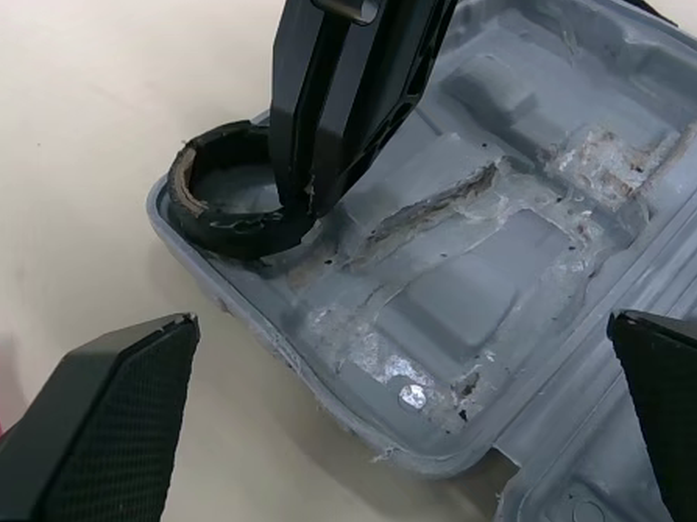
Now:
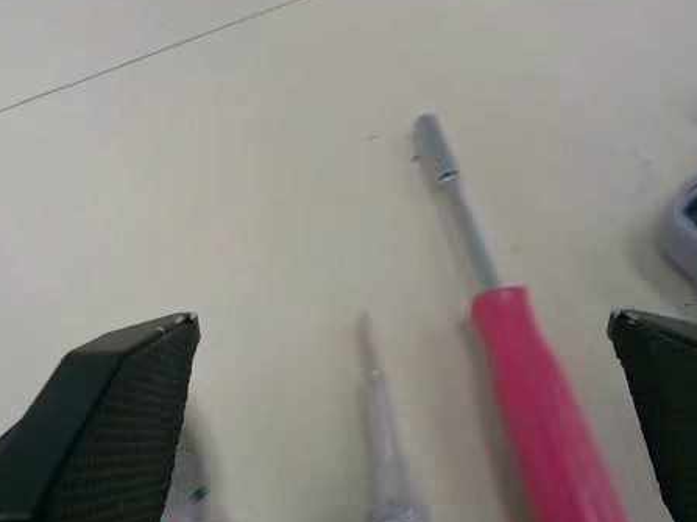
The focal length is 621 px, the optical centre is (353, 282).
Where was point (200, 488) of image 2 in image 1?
out of view
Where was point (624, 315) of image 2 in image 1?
on the gripper
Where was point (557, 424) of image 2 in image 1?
out of view
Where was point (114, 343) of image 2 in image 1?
on the gripper
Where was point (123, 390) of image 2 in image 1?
on the gripper
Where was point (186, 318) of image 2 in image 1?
on the gripper
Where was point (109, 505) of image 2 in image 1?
on the gripper
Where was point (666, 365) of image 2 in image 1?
on the gripper
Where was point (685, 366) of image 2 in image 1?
on the gripper
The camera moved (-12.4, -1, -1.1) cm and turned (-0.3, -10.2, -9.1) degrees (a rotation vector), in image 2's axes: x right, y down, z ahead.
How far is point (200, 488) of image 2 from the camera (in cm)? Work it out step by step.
Same point in image 1: out of view, so can't triangulate
Depth ≈ 17.9 cm
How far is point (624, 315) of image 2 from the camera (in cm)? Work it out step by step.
Same point in image 1: it moves with the camera, so can't triangulate
Depth ≈ 10.1 cm
